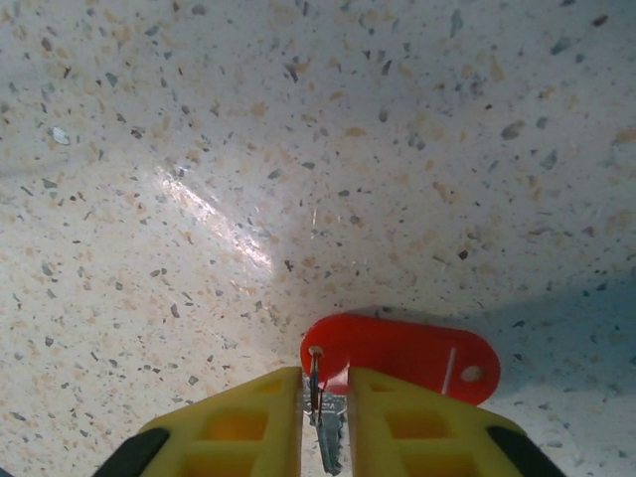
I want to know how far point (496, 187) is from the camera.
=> ~8.1 cm.
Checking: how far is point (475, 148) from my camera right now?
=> ~7.9 cm.
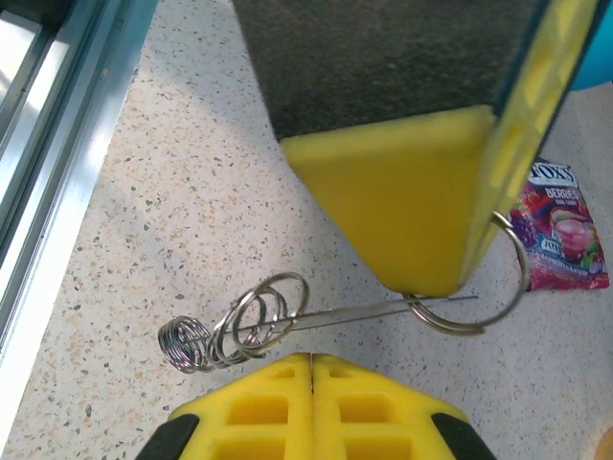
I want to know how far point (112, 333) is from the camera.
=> ~20.5 cm.
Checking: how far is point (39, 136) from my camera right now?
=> ~22.1 cm.
